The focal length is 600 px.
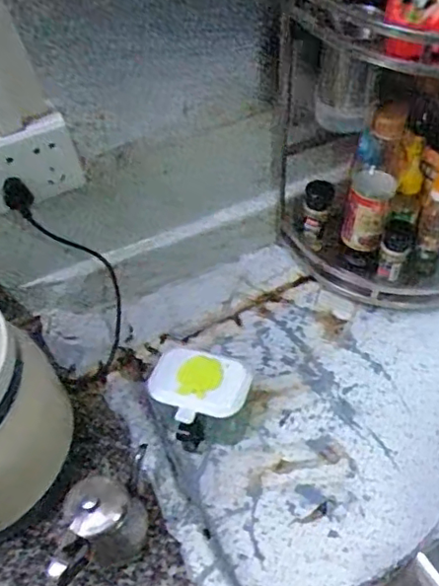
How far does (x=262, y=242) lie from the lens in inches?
35.85

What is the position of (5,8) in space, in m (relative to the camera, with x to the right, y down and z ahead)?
(-0.193, -0.257, 0.586)

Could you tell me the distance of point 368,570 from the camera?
2.021 feet

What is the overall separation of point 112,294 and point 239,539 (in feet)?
1.224

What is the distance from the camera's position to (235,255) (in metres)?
0.908

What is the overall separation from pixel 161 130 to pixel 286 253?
26.0 centimetres

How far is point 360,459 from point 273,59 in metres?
0.487

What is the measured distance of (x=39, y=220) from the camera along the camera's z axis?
2.345 ft

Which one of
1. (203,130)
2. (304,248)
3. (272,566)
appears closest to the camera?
(272,566)

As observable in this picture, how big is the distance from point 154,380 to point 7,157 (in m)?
0.283

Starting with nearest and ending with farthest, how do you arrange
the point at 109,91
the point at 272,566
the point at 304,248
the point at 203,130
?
the point at 272,566 → the point at 109,91 → the point at 203,130 → the point at 304,248

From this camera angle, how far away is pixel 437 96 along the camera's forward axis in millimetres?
721

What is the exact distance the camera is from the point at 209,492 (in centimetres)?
68.7

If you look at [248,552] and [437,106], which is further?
[437,106]

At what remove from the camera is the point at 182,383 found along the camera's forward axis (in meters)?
0.686

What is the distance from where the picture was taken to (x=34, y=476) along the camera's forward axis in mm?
629

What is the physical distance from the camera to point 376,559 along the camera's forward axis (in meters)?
0.622

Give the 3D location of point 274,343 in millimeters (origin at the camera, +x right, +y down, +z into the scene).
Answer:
(77, 71, 815)

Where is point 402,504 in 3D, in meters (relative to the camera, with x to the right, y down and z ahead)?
(0.210, 0.244, 0.659)

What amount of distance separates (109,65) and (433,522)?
0.613 metres

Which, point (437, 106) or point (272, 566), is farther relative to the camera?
point (437, 106)

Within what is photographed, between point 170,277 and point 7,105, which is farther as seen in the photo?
point 170,277

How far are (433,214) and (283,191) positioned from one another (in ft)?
0.689
